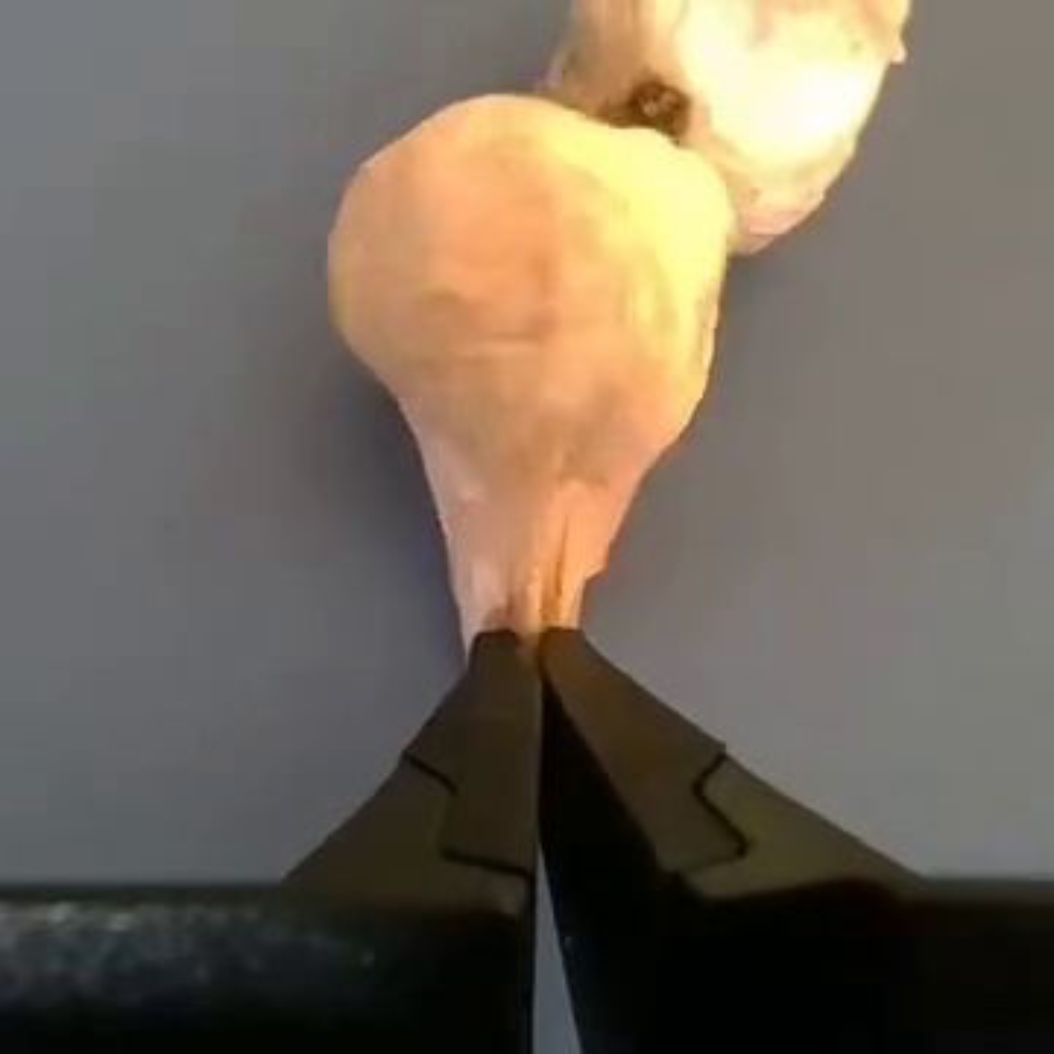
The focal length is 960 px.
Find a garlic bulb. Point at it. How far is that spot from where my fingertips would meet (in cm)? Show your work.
Where the fingertips would meet: at (514, 689), depth ~ 10.9 cm
Garlic bulb: at (534, 221), depth ~ 10.0 cm
Forward = object depth - fingertip depth = 10.0 - 10.9 = -0.9 cm
Right of the fingertips ~ 0.1 cm
Down from the fingertips ~ -5.0 cm
Distance = sqrt(forward**2 + right**2 + down**2) = sqrt((-0.9)**2 + 0.1**2 + (-5.0)**2) = 5.1 cm
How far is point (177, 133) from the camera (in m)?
0.141
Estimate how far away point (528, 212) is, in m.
0.100
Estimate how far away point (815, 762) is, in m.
0.115
